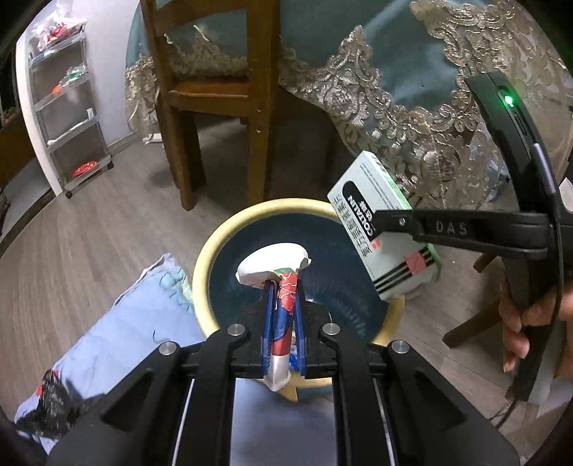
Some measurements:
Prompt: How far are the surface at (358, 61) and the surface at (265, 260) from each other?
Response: about 25.9 cm

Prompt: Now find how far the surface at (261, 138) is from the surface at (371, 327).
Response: about 34.6 cm

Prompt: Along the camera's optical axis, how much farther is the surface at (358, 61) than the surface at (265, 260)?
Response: about 7.1 cm

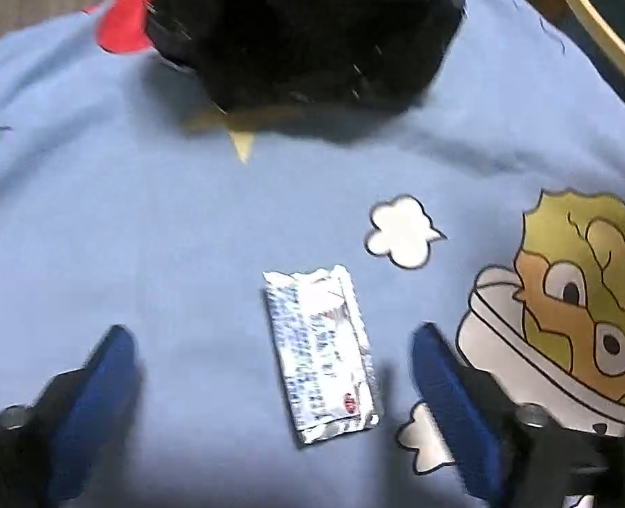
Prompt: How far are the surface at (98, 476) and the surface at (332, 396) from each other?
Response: about 8.3 cm

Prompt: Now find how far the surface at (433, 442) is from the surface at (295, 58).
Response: about 15.2 cm

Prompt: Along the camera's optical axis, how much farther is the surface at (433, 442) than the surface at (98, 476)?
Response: about 2.1 cm

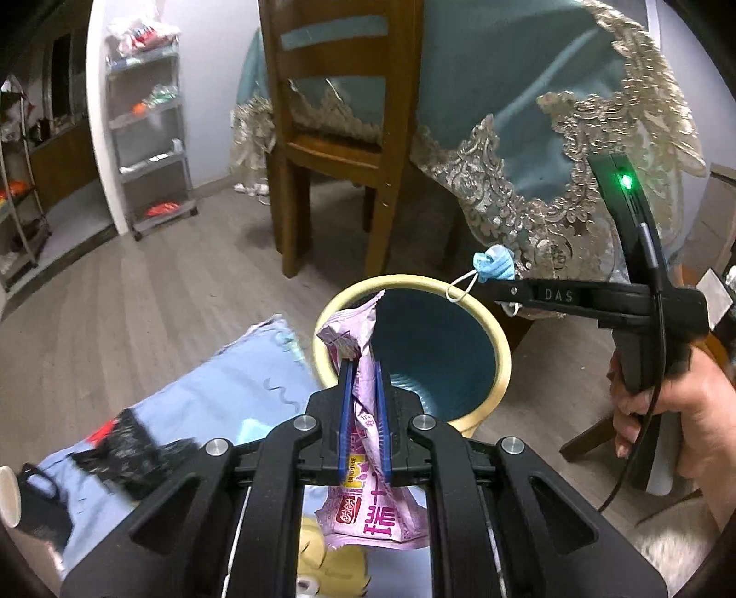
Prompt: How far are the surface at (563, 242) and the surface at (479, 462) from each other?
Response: about 32.8 cm

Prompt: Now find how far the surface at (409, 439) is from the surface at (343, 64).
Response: about 50.9 cm

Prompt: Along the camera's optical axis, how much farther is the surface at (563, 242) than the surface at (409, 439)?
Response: about 21.0 cm

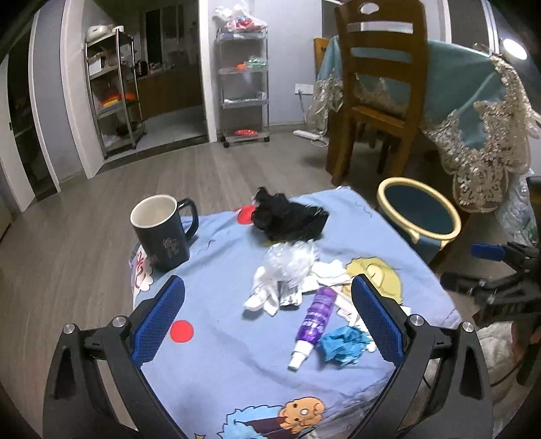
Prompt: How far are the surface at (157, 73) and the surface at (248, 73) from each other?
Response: about 214.3 cm

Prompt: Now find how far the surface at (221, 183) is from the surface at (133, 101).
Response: about 156.5 cm

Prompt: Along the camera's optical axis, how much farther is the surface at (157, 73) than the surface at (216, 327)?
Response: about 195.3 cm

